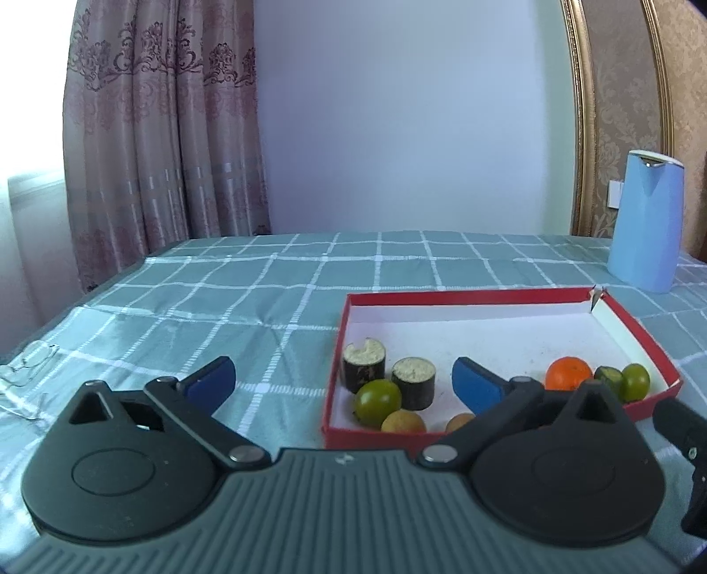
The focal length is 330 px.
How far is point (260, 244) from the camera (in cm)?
67.0
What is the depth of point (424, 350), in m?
0.306
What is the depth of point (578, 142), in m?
0.772
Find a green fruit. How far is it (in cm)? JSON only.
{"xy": [379, 397], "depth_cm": 21.5}
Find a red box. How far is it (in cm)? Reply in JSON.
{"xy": [538, 326], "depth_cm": 32.2}
